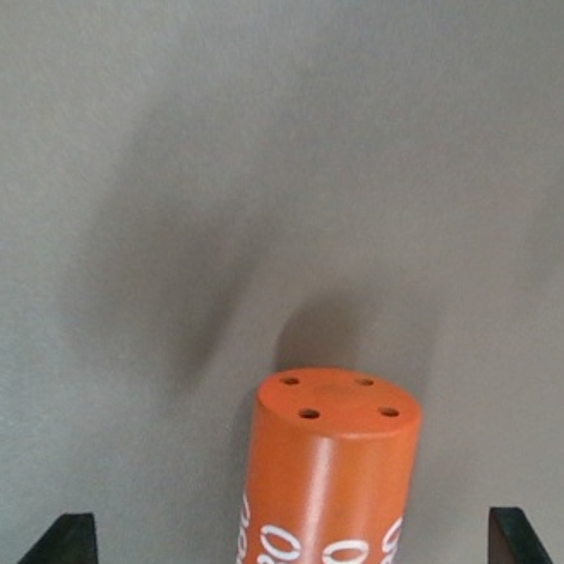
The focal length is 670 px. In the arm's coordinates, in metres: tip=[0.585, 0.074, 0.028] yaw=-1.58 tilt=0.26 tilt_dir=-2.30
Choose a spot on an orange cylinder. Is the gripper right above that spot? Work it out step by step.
Orange cylinder: at (324, 527)
Spot straight below the gripper: (295, 524)
Error right in the picture ≈ 0.007 m
Error up in the picture ≈ -0.001 m
Picture right, in the arm's axes = (cos(yaw), sin(yaw)) = (cos(-1.58), sin(-1.58)) = (-0.009, -1.000)
Picture up, in the arm's axes = (-sin(yaw), cos(yaw)) = (1.000, -0.009)
Move = error right × picture right + error up × picture up = 0.007 × (-0.009, -1.000) + (-0.001) × (1.000, -0.009) = (-0.001, -0.007) m
Target = tip + move = (0.585, 0.074) + (-0.001, -0.007) = (0.584, 0.067) m
Distance to move = √((-0.001)² + (-0.007)²) = 0.007 m
Lined up (within 0.02 m)? 0.007 < 0.02, so yes
